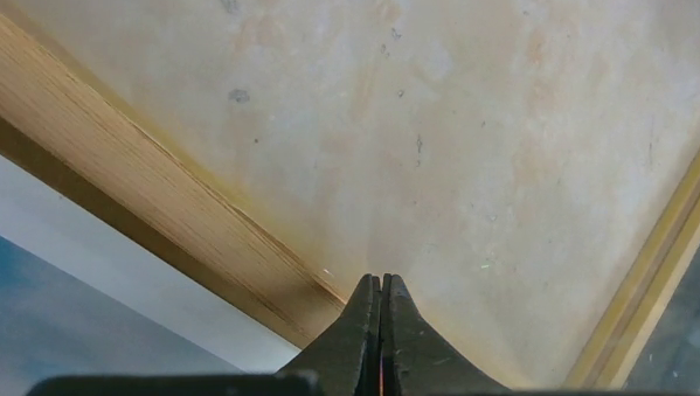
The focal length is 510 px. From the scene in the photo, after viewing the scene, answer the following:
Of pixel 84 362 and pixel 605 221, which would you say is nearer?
pixel 84 362

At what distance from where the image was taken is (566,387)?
267 millimetres

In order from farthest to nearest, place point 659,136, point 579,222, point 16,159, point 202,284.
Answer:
1. point 659,136
2. point 579,222
3. point 202,284
4. point 16,159

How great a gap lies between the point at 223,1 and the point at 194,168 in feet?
0.149

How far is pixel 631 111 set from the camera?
258 millimetres

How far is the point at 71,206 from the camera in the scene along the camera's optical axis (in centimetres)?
12.4

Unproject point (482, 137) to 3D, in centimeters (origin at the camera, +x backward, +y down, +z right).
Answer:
(-20.0, -2.4, 5.3)

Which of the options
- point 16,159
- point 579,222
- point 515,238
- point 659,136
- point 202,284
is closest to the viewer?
point 16,159

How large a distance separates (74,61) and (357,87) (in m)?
0.079

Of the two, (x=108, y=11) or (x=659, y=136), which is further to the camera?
(x=659, y=136)

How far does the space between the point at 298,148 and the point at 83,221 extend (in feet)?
0.203

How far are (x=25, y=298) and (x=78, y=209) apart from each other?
0.080 feet

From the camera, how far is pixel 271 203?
0.512 ft

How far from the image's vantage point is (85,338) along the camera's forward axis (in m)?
0.132

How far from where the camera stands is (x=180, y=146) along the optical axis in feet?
0.455

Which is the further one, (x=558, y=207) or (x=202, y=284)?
(x=558, y=207)

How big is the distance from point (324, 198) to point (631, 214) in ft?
0.662

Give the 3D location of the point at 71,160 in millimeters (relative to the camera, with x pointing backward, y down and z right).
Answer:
(-123, -9, -65)

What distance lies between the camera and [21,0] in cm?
11.6

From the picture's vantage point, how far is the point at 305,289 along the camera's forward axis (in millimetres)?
161

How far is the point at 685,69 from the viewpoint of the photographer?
282 millimetres

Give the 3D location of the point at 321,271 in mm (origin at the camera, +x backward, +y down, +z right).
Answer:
(-170, 25, -9)

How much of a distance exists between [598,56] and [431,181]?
114 millimetres
